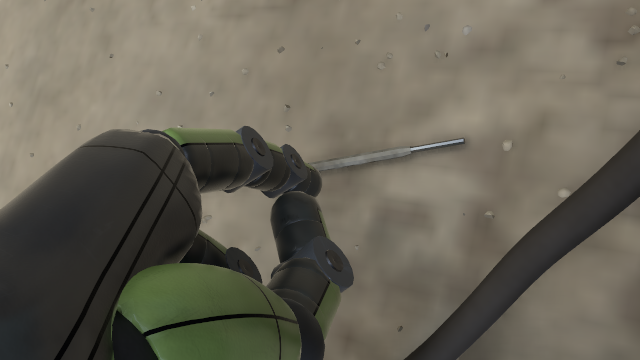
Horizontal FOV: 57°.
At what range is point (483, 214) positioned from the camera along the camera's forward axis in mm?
225

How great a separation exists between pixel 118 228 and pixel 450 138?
163 millimetres

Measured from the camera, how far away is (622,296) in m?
0.196

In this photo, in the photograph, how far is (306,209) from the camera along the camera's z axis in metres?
0.175

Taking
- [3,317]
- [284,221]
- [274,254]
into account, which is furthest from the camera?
[274,254]

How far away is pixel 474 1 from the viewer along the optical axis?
0.813 ft

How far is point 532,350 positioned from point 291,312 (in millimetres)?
116

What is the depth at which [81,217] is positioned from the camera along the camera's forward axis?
0.330ft

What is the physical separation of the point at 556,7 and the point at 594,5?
0.013 meters

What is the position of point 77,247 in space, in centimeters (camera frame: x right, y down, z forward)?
(-3.8, 1.1, 9.4)

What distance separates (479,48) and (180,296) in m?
0.183

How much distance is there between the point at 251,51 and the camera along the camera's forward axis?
0.999 feet

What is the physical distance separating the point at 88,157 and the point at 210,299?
42 mm

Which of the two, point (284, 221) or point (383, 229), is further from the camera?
point (383, 229)

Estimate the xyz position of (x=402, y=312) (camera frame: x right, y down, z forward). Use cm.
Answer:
(3.2, 5.2, 23.2)

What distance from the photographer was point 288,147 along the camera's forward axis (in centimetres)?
20.8

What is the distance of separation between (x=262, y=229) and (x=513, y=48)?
13.3cm

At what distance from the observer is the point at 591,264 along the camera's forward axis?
0.202 meters

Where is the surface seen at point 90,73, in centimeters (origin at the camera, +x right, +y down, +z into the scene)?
(-14.2, -6.6, 36.8)

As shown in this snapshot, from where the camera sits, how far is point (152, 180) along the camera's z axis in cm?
12.0

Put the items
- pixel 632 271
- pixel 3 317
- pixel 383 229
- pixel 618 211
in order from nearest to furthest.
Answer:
1. pixel 3 317
2. pixel 618 211
3. pixel 632 271
4. pixel 383 229

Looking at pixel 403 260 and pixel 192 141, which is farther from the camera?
pixel 403 260

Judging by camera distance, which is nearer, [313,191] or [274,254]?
[313,191]
